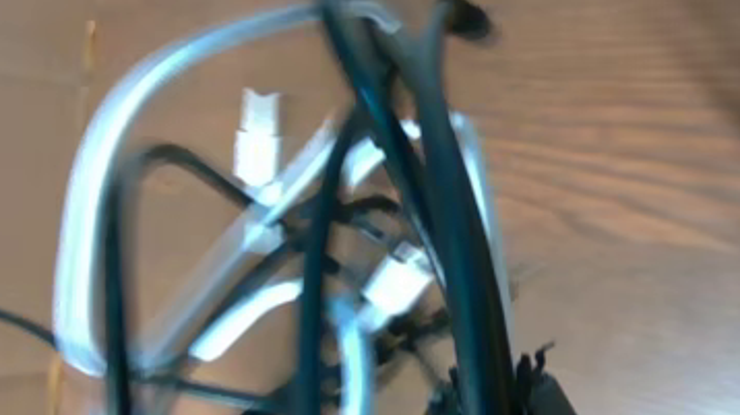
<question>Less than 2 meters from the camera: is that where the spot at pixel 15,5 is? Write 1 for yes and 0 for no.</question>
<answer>1</answer>
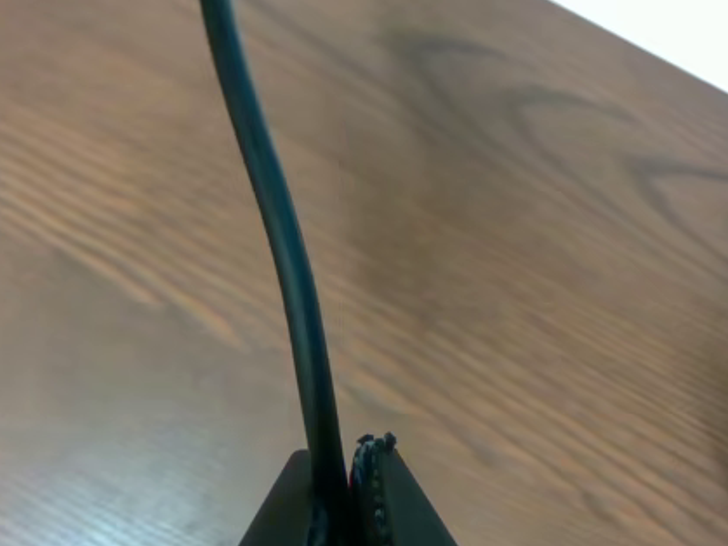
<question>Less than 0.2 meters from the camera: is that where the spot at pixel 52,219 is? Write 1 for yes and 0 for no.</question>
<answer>0</answer>
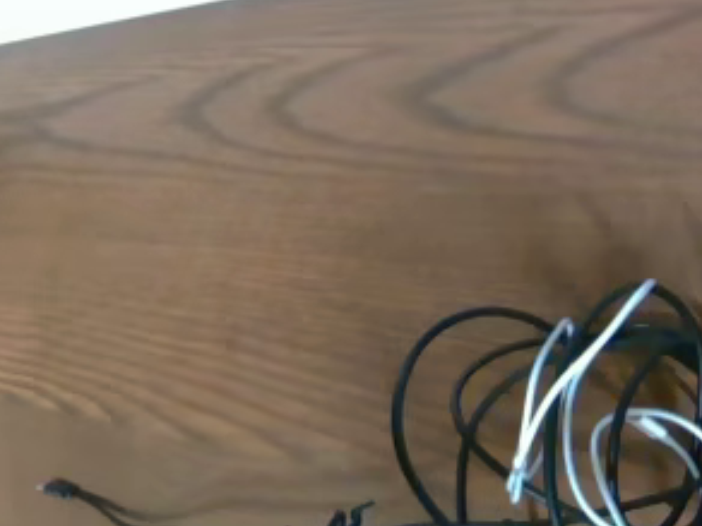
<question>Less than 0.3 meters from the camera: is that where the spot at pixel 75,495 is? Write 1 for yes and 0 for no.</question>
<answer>0</answer>
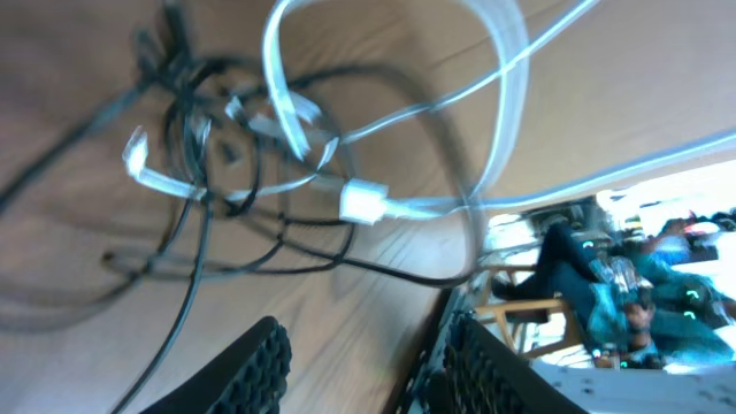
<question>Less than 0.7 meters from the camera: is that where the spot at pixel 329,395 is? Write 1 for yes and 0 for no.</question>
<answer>1</answer>
